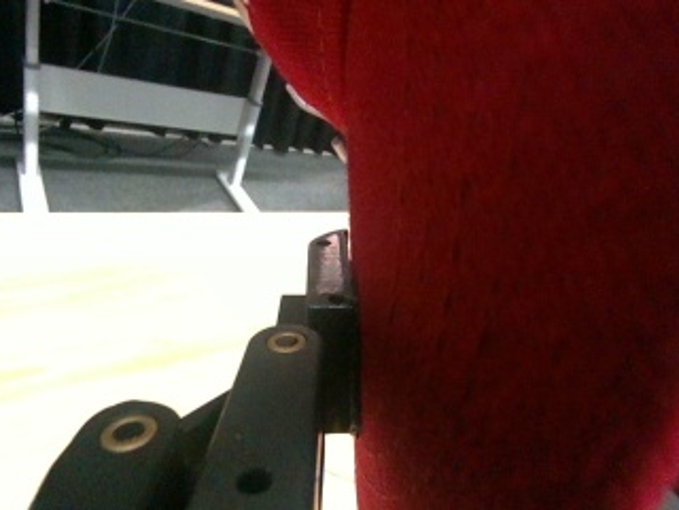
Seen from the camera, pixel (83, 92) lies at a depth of 143.2 centimetres.
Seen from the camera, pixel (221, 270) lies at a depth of 44.8 centimetres.
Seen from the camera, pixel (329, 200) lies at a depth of 215.2 centimetres.
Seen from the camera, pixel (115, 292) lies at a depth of 37.2 centimetres.
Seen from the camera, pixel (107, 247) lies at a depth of 41.5 centimetres.
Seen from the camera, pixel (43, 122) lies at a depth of 175.8 centimetres.
